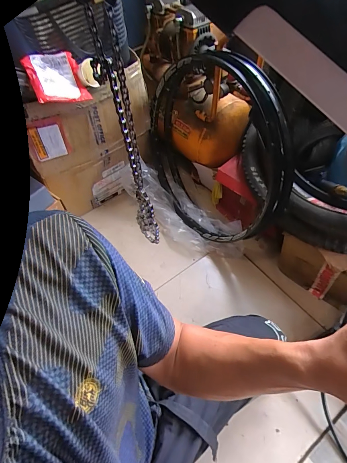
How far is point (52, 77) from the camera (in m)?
0.76
